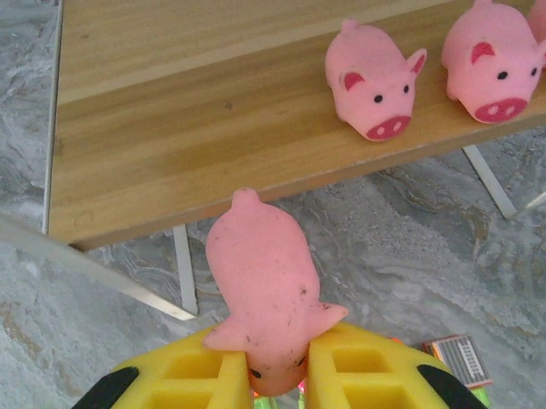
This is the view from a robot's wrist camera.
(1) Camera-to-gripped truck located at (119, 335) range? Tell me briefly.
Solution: The camera can't see the gripped truck from here.
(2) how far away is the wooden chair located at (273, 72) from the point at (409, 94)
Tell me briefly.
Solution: I can't see the wooden chair here.
(3) From the camera's viewpoint, is the point at (44, 63) closer in than the point at (461, 106)?
Solution: no
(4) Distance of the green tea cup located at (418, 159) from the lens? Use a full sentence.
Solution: I don't see the green tea cup anywhere in the frame.
(5) depth of the pink pig located at (264, 290)
Use a full sentence.
Solution: Relative to the camera, the pink pig located at (264, 290) sits at a depth of 74 mm.
(6) Give a pixel on the shelf, and its distance along the optical axis in mm.
Solution: (214, 162), 141 mm
